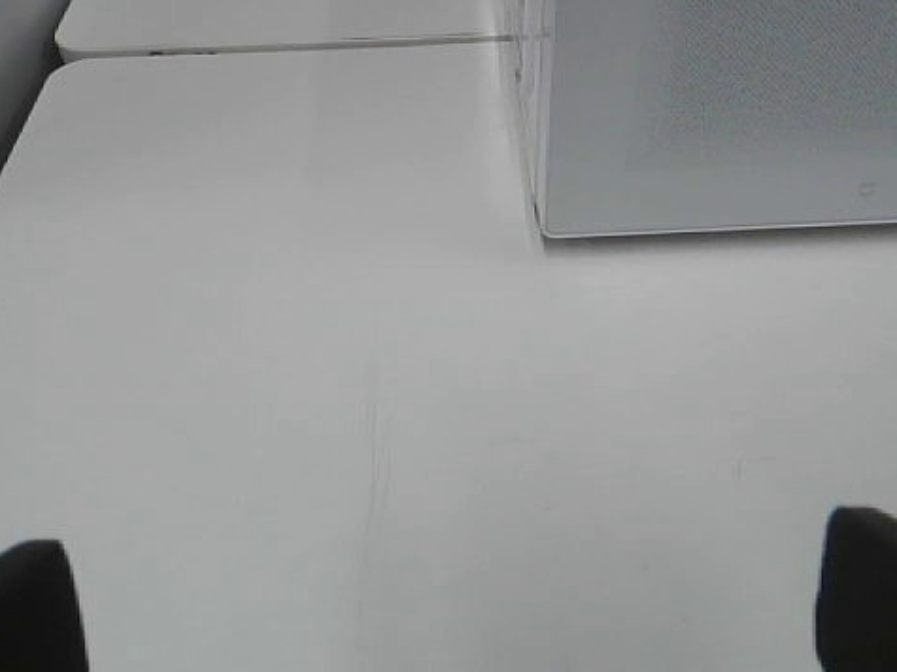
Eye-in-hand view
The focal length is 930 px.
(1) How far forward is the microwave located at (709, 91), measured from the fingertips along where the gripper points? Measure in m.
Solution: 0.380
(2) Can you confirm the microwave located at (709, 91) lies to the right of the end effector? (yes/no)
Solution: Yes.
